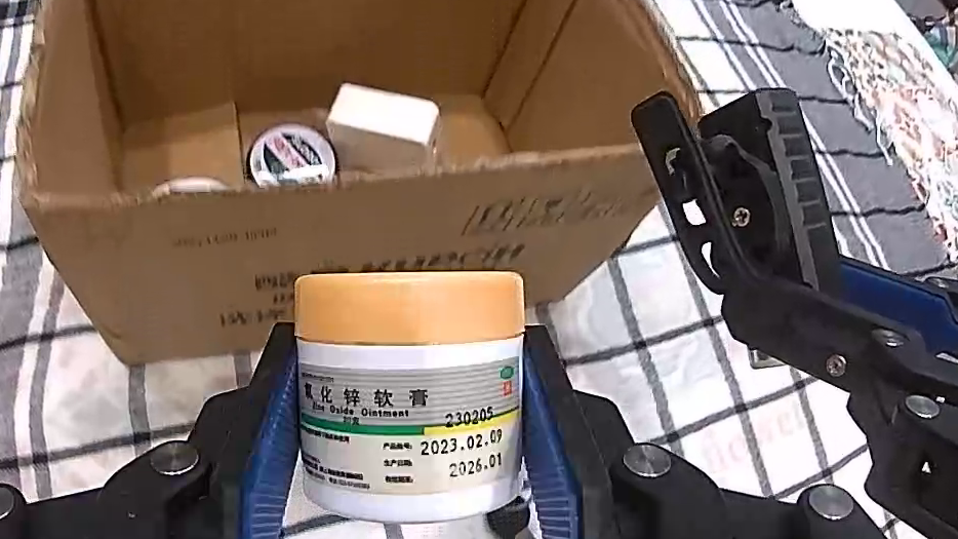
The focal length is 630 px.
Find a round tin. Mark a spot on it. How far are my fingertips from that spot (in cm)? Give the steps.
Where the fingertips would meet: pixel (408, 348), depth ≈ 13.1 cm
Round tin: pixel (292, 153), depth ≈ 32.1 cm
Ahead = object depth - fingertip depth = 32.1 - 13.1 = 19.0 cm
Right of the fingertips ≈ -6.0 cm
Down from the fingertips ≈ -5.0 cm
Distance = sqrt(ahead^2 + right^2 + down^2) = sqrt(19.0^2 + (-6.0)^2 + (-5.0)^2) = 20.5 cm
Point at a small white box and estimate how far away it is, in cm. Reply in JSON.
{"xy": [385, 127], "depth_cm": 30.7}
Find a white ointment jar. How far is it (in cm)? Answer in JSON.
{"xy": [410, 415], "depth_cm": 8.8}
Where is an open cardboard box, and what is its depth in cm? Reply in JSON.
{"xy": [314, 257], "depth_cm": 20.4}
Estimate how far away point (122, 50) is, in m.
0.284
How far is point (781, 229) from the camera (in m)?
0.133
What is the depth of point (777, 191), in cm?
13.4
